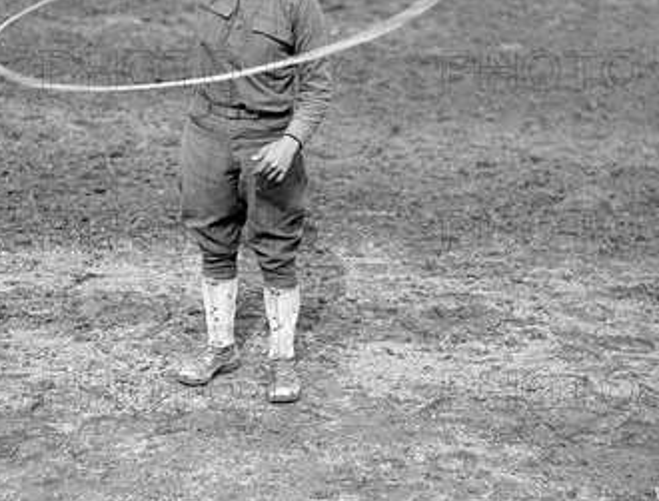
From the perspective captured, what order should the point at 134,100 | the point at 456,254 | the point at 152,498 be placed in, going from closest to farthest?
the point at 152,498, the point at 456,254, the point at 134,100

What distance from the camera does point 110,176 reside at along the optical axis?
974 centimetres

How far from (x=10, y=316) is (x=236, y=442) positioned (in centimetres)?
165

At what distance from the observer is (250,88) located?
6.58 m

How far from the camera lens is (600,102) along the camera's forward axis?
11.5 meters

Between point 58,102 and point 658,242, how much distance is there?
13.2ft

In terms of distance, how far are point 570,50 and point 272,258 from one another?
6094 mm

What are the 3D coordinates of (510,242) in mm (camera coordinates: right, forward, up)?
(935, 9021, 43)

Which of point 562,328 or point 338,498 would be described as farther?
point 562,328

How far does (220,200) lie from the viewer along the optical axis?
6.75m

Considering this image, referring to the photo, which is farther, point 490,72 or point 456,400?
point 490,72

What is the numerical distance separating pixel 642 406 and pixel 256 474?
174 centimetres

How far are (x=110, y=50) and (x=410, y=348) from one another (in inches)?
204

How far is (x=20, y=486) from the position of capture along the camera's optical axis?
242 inches

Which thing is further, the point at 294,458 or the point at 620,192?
the point at 620,192

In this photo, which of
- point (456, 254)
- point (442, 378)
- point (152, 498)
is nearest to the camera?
point (152, 498)

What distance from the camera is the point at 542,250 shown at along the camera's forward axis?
8.91m

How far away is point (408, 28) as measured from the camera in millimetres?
12939

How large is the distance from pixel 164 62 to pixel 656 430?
5897 mm

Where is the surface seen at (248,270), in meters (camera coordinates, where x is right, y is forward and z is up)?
(-0.40, 8.48, -0.10)

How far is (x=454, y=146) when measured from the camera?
34.8ft

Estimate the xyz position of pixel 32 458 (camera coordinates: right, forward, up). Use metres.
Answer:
(-1.09, 6.36, -0.77)

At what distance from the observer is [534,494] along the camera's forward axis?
20.7ft
